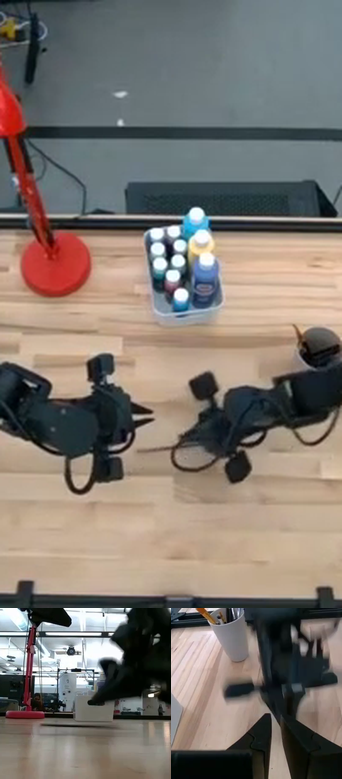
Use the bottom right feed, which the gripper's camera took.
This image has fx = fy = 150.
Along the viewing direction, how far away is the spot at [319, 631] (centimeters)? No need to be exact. 46 cm
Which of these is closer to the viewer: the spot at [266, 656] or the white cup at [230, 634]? The spot at [266, 656]
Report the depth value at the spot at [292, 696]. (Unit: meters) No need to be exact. 0.22 m
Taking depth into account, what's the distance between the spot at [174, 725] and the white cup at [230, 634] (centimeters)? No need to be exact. 24 cm
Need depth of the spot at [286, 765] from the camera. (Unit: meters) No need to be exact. 0.26 m
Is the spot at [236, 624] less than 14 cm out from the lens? No
